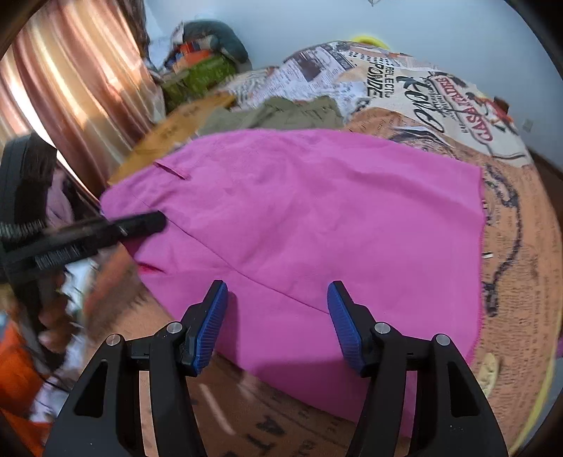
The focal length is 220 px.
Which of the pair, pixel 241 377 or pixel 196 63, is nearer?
pixel 241 377

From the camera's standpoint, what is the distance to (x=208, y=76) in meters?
1.179

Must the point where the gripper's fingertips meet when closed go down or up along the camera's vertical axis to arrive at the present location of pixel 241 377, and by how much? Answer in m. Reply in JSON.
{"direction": "down", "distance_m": 0.041}

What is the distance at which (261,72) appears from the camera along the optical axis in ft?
2.745

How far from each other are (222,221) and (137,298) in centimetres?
9.7

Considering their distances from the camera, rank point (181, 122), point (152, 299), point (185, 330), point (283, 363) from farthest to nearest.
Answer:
point (181, 122) > point (152, 299) > point (283, 363) > point (185, 330)

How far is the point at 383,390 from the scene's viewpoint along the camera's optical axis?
0.045m

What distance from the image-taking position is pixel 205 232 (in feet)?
0.490

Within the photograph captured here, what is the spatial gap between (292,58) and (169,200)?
695 mm

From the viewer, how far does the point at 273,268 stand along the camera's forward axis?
0.133m

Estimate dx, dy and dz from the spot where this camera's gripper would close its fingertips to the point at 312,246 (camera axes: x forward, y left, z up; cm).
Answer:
(0.8, -2.3, 2.8)

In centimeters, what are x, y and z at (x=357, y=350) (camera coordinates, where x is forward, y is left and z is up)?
(6.7, -3.0, -4.3)

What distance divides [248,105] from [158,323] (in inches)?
23.08

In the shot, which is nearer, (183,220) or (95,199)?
(183,220)

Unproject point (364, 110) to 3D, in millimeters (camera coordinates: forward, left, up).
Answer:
(300, -151, 205)

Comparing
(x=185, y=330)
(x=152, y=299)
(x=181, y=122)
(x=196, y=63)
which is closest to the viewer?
(x=185, y=330)

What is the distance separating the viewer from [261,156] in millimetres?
200

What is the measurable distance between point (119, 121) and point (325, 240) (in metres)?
1.756

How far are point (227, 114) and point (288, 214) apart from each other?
0.440 metres

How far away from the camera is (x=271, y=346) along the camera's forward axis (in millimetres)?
103

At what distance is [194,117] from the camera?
0.665 meters

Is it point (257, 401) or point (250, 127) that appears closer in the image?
point (257, 401)

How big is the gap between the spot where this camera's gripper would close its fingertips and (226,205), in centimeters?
7.7

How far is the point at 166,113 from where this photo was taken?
1415 mm

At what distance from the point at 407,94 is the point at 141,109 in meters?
1.716

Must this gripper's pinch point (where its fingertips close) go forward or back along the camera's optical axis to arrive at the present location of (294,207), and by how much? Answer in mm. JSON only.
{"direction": "forward", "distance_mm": 29}

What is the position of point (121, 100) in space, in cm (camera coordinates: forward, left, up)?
(109.0, 114.2, 99.3)
